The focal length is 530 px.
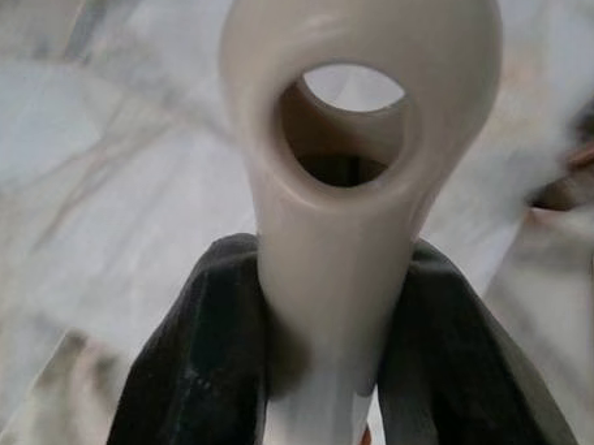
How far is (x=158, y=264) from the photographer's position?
78.9cm

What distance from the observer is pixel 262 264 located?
7.3 cm

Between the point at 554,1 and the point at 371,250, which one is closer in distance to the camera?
the point at 371,250

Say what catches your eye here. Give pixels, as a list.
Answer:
- beige broom handle [358,106]

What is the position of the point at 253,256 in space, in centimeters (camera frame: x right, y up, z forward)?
(-0.7, -0.5, 7.9)

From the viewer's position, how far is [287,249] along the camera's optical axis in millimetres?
67

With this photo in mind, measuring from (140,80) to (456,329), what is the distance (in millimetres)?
900

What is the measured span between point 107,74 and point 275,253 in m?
0.925

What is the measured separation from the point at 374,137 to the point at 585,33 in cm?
90.9

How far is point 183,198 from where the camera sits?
814mm

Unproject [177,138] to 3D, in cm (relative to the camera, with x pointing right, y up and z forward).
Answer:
(-19.2, 13.5, 84.3)

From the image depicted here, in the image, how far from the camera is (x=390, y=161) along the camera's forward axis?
0.208ft

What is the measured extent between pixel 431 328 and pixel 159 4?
3.186 ft

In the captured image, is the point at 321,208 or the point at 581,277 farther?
the point at 581,277

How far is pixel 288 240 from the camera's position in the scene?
0.066m

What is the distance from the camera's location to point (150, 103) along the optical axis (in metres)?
0.867

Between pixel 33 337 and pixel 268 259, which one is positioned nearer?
pixel 268 259

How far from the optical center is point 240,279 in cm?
7.4
